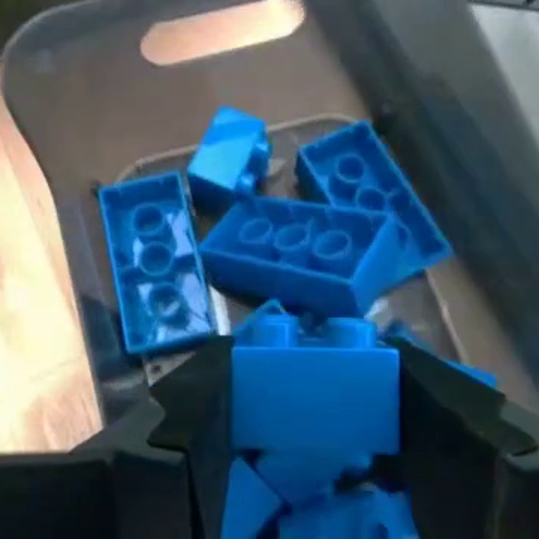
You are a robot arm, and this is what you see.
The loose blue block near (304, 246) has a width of 3.8 cm.
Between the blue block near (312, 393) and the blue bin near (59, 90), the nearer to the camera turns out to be the blue block.
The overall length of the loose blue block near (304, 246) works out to 6.8 cm.
